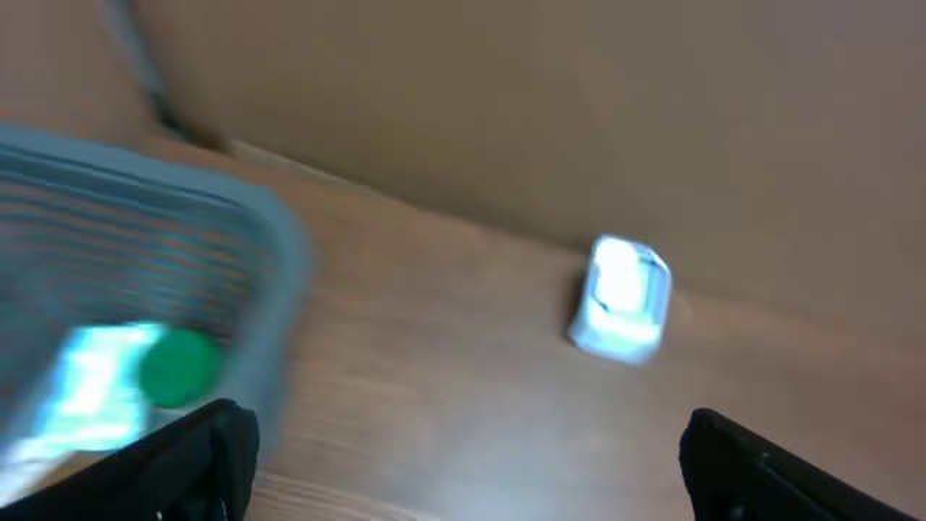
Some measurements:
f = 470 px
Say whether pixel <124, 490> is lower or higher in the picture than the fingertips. In the picture, pixel <124, 490> appears lower than the fingertips.
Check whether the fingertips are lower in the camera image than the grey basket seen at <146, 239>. Yes.
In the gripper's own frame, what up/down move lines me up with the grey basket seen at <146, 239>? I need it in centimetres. Shift 7.0 cm down.
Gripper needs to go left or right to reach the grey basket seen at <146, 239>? Looks like left.
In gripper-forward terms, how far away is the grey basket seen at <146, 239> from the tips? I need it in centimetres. Something like 25.7 cm.
